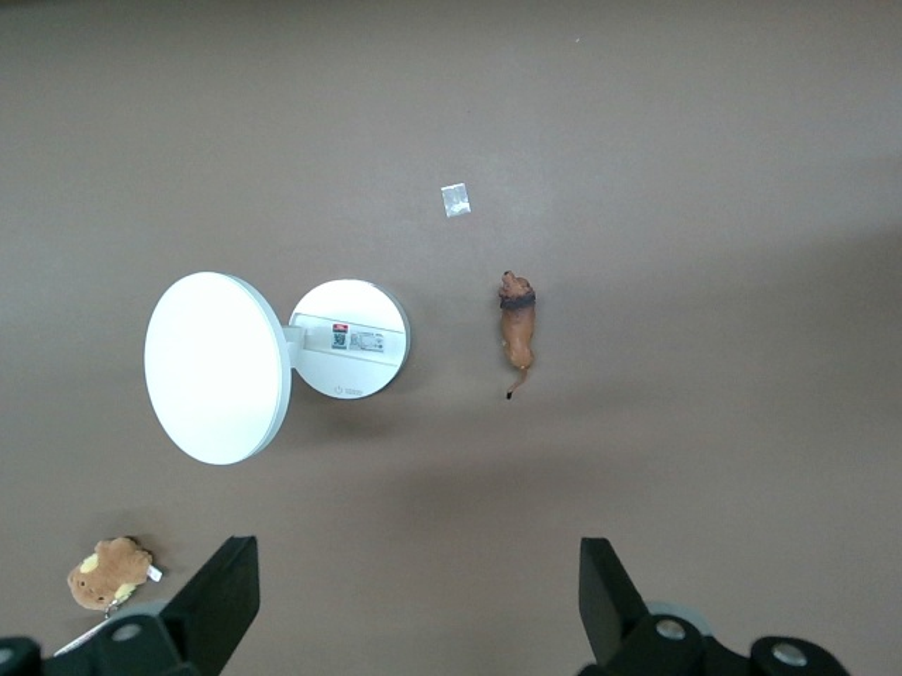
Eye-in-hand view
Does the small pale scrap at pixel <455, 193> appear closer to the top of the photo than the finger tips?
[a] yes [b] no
a
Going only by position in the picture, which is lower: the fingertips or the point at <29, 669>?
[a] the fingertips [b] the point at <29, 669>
b
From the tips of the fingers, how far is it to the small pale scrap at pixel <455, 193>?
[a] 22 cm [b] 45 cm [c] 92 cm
b
